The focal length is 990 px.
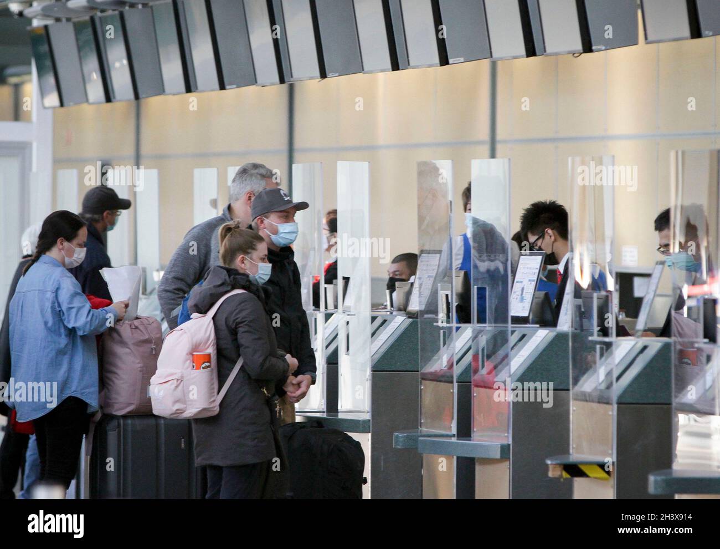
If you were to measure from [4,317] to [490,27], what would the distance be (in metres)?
6.05

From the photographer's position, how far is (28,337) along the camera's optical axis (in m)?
4.32

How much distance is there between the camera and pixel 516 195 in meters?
10.4

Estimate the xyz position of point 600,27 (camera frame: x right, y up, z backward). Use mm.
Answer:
(2131, 2190, -8805)

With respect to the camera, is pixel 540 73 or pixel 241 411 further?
pixel 540 73

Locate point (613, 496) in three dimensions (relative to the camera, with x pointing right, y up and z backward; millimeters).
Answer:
(922, -804, -3604)

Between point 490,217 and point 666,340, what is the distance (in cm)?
90

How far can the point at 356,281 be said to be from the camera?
4.85m

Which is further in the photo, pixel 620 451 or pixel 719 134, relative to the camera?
pixel 719 134

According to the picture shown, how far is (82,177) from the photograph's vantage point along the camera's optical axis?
15.0m

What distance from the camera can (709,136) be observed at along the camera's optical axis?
9.26 meters

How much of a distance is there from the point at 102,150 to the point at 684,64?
833cm

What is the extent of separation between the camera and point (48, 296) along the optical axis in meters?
4.30

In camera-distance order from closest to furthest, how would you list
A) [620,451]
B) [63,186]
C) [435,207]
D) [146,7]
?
[620,451] → [435,207] → [63,186] → [146,7]

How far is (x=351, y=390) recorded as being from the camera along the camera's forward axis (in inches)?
192

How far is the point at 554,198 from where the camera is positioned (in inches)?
396

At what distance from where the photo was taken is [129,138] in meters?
14.0

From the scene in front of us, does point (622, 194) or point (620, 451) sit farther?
point (622, 194)

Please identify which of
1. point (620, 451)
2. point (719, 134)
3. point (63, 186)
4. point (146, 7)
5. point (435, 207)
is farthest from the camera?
point (146, 7)

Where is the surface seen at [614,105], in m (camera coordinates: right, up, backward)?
(2.52, 1.68, -9.83)
